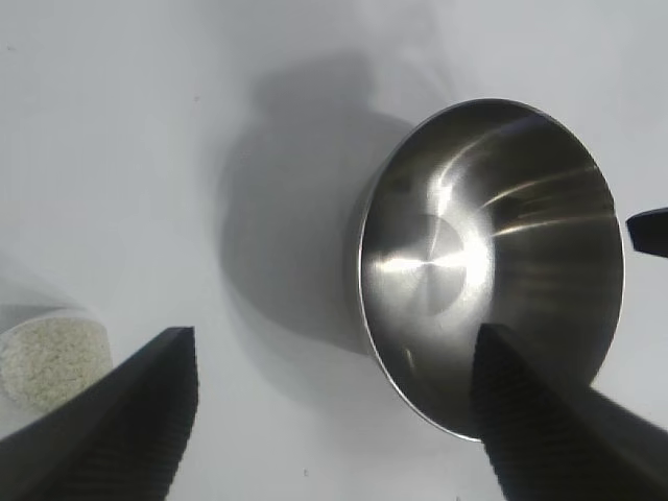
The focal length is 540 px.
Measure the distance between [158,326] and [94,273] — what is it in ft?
0.163

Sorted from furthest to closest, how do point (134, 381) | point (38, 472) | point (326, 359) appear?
1. point (326, 359)
2. point (134, 381)
3. point (38, 472)

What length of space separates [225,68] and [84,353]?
203mm

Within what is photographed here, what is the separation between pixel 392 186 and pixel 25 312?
0.237 meters

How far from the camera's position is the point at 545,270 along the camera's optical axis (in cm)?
37.9

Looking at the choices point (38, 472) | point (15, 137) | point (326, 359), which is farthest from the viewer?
point (326, 359)

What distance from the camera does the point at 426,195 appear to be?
1.261ft

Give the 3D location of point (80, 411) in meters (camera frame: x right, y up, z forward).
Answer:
(-0.040, -0.027, 0.084)

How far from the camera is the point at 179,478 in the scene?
34.3cm

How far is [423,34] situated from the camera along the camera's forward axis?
429 millimetres

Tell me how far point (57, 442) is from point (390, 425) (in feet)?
1.173

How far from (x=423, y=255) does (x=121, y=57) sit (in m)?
0.239

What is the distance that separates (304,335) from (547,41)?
0.327 m

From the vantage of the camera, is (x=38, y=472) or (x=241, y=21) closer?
(x=38, y=472)

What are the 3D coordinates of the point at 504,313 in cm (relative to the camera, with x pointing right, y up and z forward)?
(11.9, -5.6, 39.1)

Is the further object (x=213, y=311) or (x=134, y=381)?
(x=213, y=311)

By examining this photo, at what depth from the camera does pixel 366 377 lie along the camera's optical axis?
1.311 ft

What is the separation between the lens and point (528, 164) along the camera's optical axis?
1.186 feet

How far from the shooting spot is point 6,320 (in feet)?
1.014

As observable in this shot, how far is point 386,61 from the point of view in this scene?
41.7cm

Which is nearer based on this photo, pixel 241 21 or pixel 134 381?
pixel 134 381

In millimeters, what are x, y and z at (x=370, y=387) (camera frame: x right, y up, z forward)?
(22, -112, 400)

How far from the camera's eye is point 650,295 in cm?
49.6
